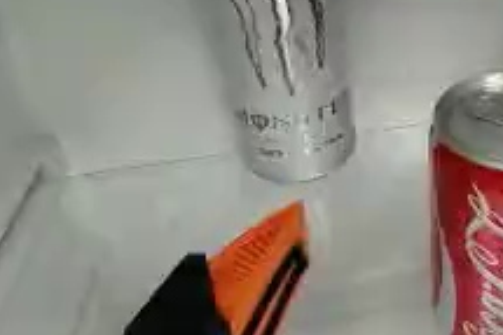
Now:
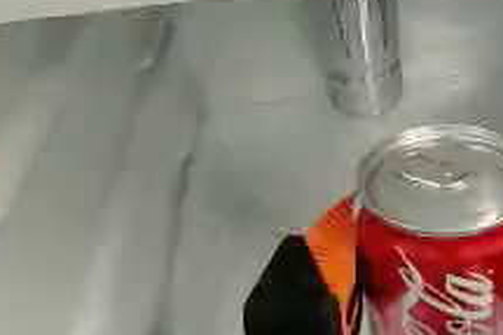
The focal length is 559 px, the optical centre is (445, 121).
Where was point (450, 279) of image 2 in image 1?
moved
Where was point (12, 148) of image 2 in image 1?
out of view
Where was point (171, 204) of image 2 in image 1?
out of view
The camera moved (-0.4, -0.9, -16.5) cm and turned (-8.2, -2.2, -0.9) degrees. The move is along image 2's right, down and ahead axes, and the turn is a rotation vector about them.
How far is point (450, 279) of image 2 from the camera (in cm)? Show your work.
Match in image 1: it moved, so can't triangulate
Estimated depth: about 14.3 cm
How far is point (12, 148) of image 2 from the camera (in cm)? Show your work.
Match in image 1: out of view, so can't triangulate
Estimated depth: about 22.0 cm
